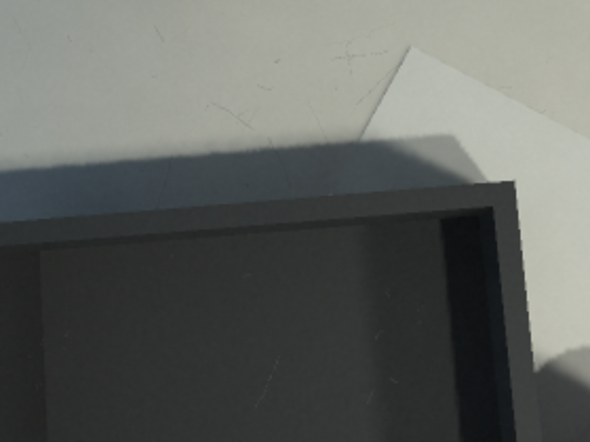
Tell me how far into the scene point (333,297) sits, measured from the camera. roughly 571 mm
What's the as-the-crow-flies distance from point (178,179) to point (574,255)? roughly 216 mm
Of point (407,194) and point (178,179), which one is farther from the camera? point (178,179)
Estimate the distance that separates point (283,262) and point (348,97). roughly 96 mm
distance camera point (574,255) roughly 565 mm
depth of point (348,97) roughly 580 mm
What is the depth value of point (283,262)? roughly 574 mm
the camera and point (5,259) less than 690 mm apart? yes
